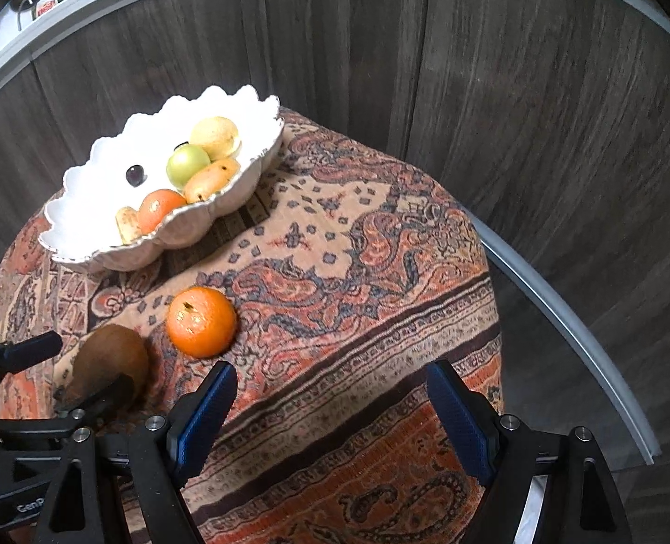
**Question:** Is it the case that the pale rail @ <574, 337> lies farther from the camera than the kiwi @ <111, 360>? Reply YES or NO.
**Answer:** YES

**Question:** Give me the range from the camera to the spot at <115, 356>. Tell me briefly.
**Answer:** Around 13.3 cm.

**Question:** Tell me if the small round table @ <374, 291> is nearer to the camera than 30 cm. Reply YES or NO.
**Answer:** YES

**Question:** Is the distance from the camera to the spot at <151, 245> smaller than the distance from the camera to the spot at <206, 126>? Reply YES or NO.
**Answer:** YES

